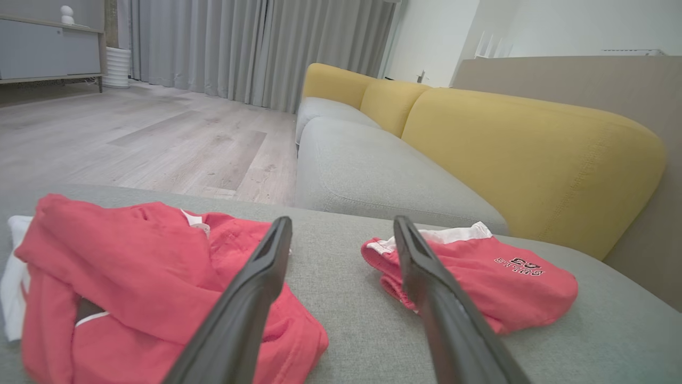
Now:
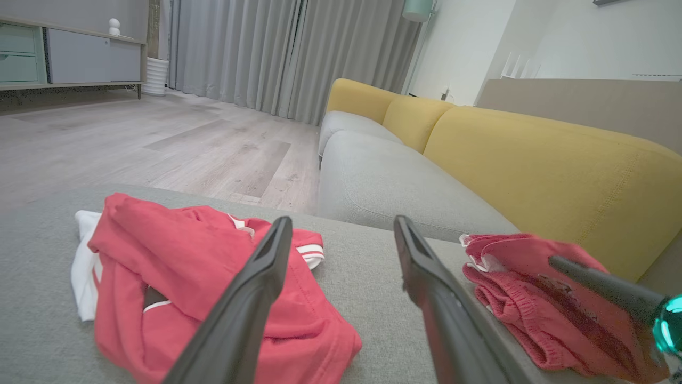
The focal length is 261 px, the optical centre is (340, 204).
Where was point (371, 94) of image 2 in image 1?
[346, 78]
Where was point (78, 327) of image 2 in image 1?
[5, 348]
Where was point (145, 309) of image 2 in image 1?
[77, 323]
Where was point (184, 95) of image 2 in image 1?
[150, 86]
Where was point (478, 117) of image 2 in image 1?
[454, 98]
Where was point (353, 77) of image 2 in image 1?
[328, 61]
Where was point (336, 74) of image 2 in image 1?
[310, 59]
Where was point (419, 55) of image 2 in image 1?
[394, 37]
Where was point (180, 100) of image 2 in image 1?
[145, 92]
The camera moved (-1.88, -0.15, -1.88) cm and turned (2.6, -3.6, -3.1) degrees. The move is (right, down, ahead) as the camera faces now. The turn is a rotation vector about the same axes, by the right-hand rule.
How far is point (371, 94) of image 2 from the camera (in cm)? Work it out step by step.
In image 1: (346, 78)
Lens distortion: small
With the camera's turn undone = (346, 78) rotated by (-2.6, 3.6, 3.1) degrees = (369, 93)
Disparity in x = 369 - 371 = -2 px, too small to triangulate
Depth by eye ≈ 260.1 cm
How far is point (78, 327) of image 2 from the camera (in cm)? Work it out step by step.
In image 1: (5, 348)
Lens distortion: too large to triangulate
Depth by eye ≈ 16.8 cm
